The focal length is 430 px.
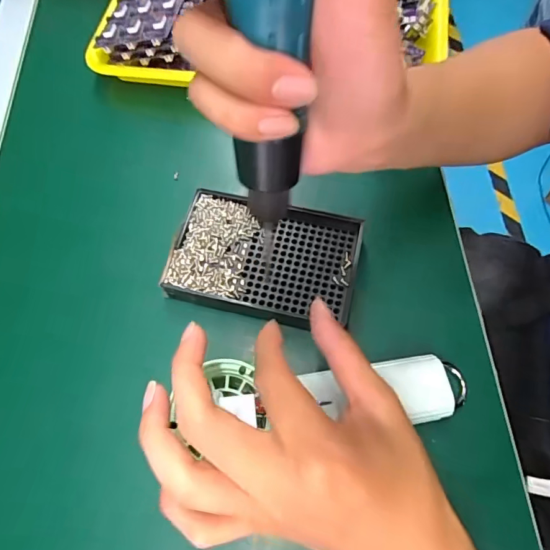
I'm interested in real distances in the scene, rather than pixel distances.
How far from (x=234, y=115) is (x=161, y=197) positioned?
42.6 cm

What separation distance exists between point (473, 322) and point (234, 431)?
0.703 ft

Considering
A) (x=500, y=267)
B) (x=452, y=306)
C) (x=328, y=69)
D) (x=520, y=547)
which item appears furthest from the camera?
(x=500, y=267)

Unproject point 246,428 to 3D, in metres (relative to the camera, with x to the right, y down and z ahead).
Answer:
(-0.013, 0.067, 0.189)

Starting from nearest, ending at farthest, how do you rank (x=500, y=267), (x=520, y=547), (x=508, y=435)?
(x=520, y=547) < (x=508, y=435) < (x=500, y=267)

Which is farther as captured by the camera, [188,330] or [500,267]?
[500,267]

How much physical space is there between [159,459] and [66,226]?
441 millimetres

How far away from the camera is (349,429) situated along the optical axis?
7.53 inches

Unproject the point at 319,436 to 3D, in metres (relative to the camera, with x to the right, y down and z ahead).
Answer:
(0.018, 0.065, 0.173)

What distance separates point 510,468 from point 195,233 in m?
0.28

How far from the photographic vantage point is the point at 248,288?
1.048 feet

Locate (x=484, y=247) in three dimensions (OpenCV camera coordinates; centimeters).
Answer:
(24.2, -3.2, 49.5)

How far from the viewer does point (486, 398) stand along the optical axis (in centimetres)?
29.8

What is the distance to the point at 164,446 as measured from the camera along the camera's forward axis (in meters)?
0.19

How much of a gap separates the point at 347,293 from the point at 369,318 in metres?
0.02

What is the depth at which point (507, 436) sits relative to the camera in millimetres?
292

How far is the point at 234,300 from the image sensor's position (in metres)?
0.32

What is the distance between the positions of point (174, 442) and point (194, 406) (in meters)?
0.02

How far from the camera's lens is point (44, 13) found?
1.639 ft

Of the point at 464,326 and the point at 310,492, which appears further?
the point at 464,326

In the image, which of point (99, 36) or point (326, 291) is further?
point (99, 36)

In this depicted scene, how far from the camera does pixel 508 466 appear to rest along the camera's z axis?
11.24 inches

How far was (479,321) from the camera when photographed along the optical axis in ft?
1.06
